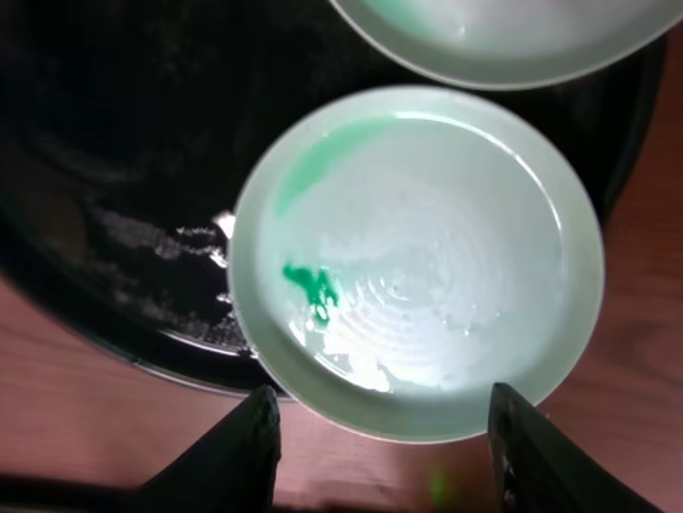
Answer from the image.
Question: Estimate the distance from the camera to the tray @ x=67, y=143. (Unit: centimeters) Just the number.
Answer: 25.1

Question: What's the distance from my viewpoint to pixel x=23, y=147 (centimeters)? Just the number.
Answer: 25.5

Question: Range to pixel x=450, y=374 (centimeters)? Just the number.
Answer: 25.6

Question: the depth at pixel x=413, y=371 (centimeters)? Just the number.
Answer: 26.0

